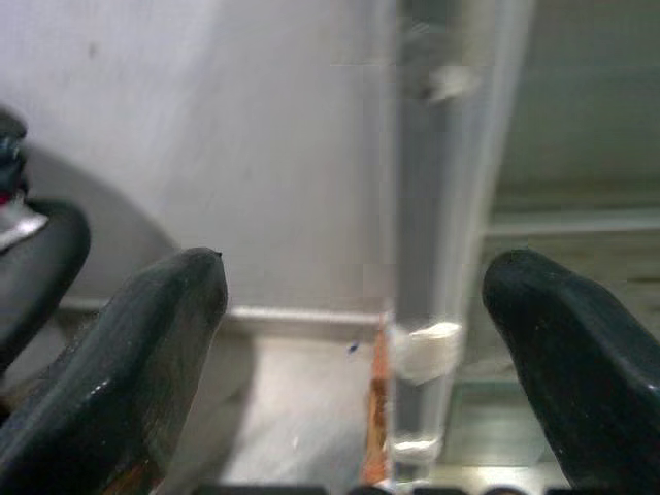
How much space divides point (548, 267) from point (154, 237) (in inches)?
33.61

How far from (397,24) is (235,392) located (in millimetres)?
913

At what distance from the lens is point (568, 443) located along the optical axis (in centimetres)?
7.2

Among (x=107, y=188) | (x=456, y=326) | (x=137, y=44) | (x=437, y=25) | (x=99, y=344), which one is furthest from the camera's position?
(x=107, y=188)

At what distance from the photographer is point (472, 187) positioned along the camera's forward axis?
0.146 metres

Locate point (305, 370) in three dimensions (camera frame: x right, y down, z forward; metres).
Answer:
(-0.061, 0.275, 0.932)

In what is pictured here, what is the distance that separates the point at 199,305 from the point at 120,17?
63.2 cm

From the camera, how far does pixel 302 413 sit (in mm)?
866

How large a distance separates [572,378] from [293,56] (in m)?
0.578

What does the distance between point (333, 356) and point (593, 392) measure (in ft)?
3.005

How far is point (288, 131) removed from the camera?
0.646 meters

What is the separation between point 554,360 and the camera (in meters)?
0.075

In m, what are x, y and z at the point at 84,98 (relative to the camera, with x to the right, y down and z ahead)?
(-0.389, -0.231, 0.653)

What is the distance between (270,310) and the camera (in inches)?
36.85

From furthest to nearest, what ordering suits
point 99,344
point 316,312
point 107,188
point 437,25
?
point 316,312
point 107,188
point 437,25
point 99,344

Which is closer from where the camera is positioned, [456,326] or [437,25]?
[437,25]

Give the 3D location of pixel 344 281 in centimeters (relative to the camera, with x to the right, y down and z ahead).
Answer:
(2.4, 6.9, 84.6)

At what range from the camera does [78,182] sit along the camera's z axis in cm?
77.8

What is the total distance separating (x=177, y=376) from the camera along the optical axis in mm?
74

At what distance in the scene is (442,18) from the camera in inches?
4.24

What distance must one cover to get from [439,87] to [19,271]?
641 millimetres

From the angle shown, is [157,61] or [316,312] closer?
[157,61]

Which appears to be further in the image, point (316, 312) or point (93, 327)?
point (316, 312)
